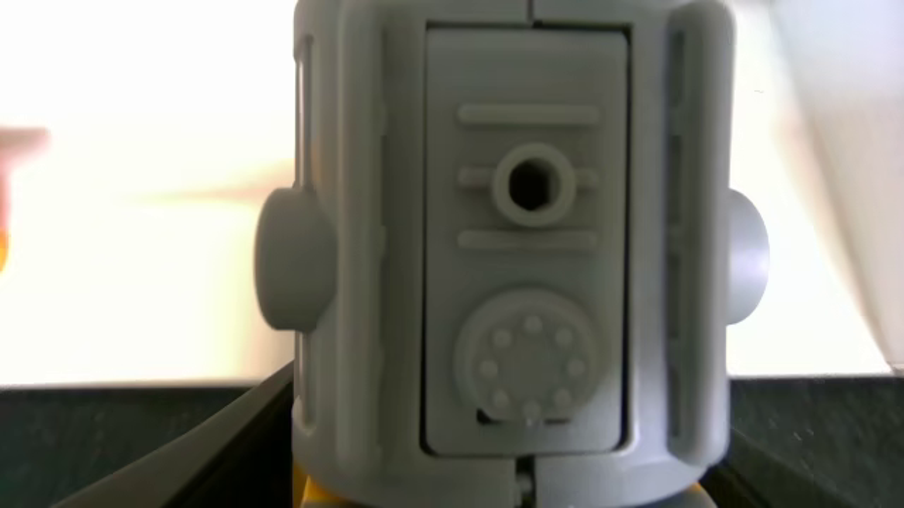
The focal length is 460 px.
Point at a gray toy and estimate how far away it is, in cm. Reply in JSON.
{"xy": [516, 240], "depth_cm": 5.8}
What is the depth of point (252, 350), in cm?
13.8
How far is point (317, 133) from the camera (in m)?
0.062
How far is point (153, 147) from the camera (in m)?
0.164
